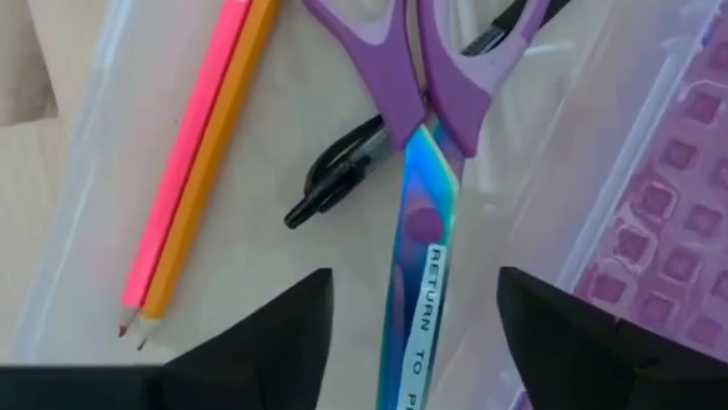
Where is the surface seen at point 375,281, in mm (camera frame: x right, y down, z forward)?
(4, 26, 138)

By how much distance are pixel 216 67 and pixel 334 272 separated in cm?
7.6

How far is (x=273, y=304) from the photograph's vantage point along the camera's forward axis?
0.267ft

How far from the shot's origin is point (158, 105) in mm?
132

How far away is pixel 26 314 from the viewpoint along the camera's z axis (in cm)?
14.2

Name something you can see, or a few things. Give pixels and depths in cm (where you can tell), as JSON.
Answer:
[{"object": "black pen", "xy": [348, 172], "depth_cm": 12.6}, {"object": "purple-handled scissors", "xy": [414, 175], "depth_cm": 9.9}, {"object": "clear case", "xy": [87, 201]}, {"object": "pink pencil", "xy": [188, 150], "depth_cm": 13.1}, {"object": "orange pencil", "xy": [212, 175], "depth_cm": 13.3}]

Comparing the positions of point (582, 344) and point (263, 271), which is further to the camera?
point (263, 271)

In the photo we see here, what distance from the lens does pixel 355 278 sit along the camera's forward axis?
0.138 metres

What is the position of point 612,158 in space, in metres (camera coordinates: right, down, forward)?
(0.082, -0.015, 0.130)

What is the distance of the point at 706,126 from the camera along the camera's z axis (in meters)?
0.128

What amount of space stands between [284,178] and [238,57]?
40 millimetres

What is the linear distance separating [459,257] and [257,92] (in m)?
0.086

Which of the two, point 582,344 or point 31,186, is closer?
point 582,344

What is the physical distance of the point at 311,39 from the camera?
0.129m

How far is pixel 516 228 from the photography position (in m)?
0.133

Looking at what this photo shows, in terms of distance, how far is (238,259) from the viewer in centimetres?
13.8
